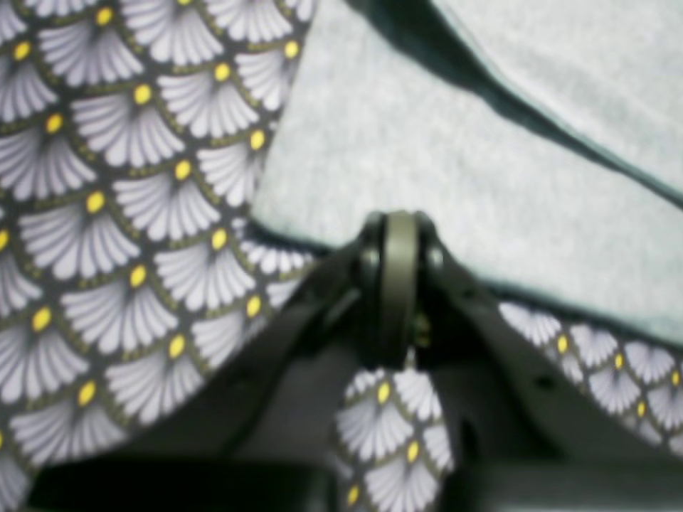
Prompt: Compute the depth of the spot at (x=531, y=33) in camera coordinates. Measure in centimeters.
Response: ~17.3 centimeters

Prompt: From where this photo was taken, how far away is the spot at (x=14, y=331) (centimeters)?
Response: ~13.2 centimeters

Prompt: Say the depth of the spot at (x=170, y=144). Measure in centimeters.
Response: ~14.4 centimeters

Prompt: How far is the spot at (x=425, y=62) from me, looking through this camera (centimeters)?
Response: ~15.9 centimeters

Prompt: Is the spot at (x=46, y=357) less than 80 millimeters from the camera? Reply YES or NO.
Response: NO

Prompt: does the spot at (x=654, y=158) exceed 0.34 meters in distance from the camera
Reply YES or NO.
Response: NO

